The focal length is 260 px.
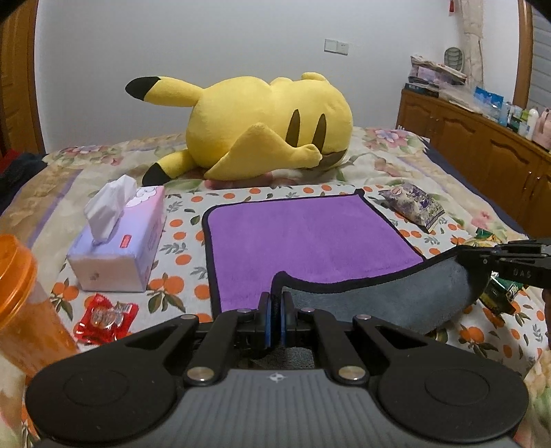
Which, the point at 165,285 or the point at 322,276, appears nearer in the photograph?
the point at 165,285

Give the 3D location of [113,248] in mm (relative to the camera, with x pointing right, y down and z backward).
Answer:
(-171, 10, -226)

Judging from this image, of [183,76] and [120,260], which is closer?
[120,260]

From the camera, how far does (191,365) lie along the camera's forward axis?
2.43 inches

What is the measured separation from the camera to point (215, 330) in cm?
8.5

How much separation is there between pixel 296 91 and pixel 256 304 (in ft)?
1.569

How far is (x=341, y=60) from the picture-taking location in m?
1.359

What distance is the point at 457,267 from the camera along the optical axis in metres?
0.221

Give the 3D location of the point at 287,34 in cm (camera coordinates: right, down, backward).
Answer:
(5.4, -124.5, -119.2)

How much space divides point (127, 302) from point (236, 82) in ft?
1.567

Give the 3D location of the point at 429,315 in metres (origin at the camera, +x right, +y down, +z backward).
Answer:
(0.136, 0.069, -0.194)

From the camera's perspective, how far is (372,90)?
153.1cm

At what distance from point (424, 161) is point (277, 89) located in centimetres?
60.9

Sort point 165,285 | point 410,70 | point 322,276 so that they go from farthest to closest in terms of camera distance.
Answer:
point 410,70
point 322,276
point 165,285

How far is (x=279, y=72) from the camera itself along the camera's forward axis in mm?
1345

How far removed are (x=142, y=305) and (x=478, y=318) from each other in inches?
16.13

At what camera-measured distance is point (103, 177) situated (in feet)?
1.708

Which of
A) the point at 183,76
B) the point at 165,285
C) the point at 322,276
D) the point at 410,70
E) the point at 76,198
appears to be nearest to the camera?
the point at 165,285

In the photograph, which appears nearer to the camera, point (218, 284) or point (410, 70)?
point (218, 284)

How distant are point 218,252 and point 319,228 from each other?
0.152 m

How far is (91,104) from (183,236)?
152.5cm

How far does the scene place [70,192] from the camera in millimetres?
436

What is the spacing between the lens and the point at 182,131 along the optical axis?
142.3 cm
